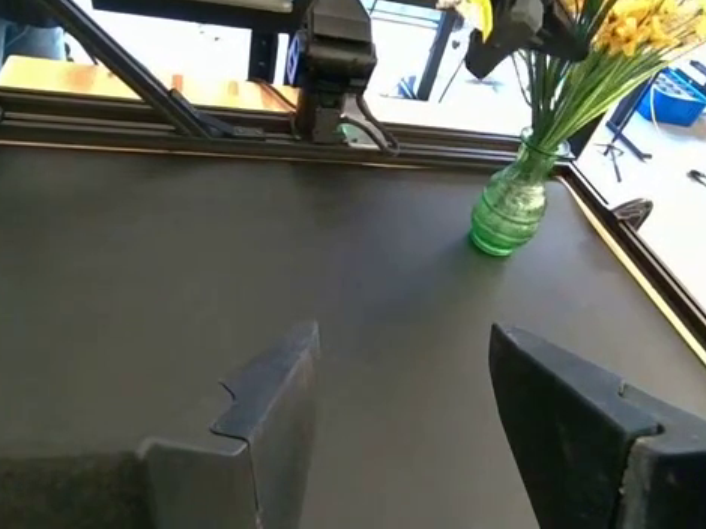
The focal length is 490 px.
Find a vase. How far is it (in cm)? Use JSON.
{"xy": [509, 206], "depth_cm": 51.1}
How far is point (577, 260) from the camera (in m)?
0.58
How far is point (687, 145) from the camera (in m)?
3.40
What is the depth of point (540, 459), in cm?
8.3
